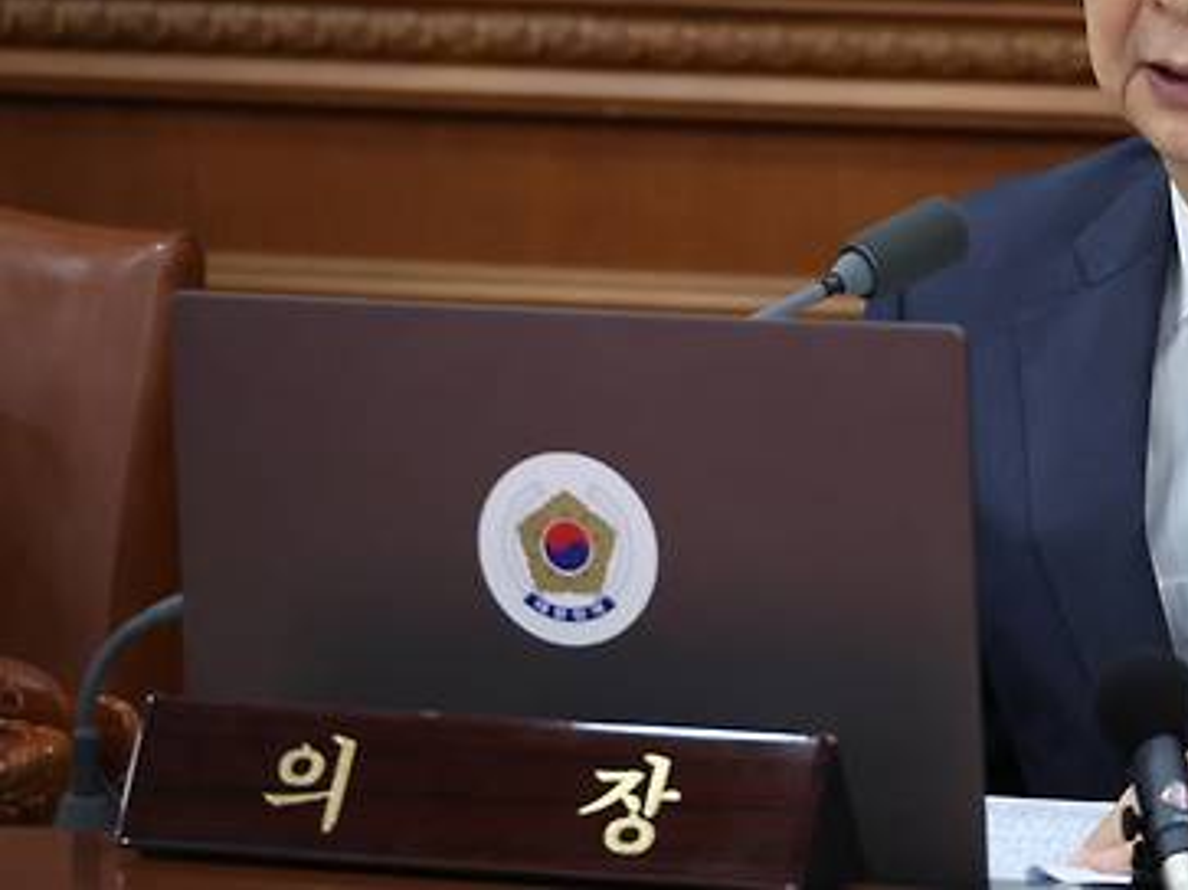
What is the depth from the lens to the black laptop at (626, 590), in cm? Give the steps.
Opposite edges: (182, 590), (973, 590)
Real span across the line of sight: about 31.0 cm
Apparent span = 973 - 182 = 791 px
Focal length: about 13290 px
Depth = focal length * real span / apparent span = 13290 * 31.0 / 791 = 520.8 cm
